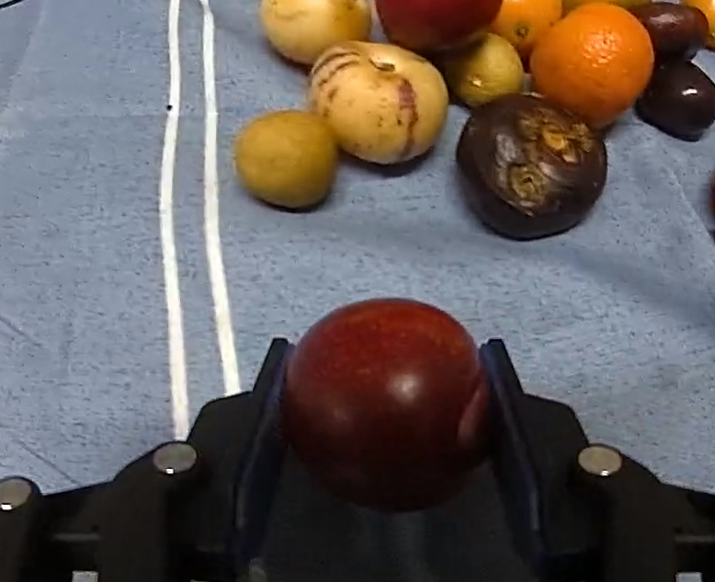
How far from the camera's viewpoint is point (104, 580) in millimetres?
57

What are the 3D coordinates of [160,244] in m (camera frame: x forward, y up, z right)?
(0.148, 0.012, -0.054)

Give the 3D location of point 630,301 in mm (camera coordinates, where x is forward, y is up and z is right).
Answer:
(146, -5, 76)

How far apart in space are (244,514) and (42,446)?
7.6 centimetres

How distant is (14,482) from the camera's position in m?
0.072

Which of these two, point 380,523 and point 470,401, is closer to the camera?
point 470,401

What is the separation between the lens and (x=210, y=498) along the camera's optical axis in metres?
0.077

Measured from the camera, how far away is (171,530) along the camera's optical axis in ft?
0.226

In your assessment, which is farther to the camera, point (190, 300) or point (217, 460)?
point (190, 300)

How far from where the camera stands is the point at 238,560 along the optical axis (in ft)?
0.231

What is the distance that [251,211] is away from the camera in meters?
0.154

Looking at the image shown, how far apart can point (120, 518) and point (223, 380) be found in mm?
66

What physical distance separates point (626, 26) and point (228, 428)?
6.26 inches

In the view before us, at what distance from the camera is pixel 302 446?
9.8 centimetres

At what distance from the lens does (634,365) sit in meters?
0.138

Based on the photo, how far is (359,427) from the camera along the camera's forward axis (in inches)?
3.58

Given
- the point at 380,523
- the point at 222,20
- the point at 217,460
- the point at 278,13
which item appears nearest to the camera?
the point at 217,460

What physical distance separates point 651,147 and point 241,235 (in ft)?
0.461

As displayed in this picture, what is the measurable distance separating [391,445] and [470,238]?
8.0cm

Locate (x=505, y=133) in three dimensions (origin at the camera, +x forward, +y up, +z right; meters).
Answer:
(0.145, 0.042, 0.040)

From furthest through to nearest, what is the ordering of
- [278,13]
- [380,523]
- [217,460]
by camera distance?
[278,13], [380,523], [217,460]

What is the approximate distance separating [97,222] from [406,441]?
11.1cm

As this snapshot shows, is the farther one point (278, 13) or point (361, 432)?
point (278, 13)
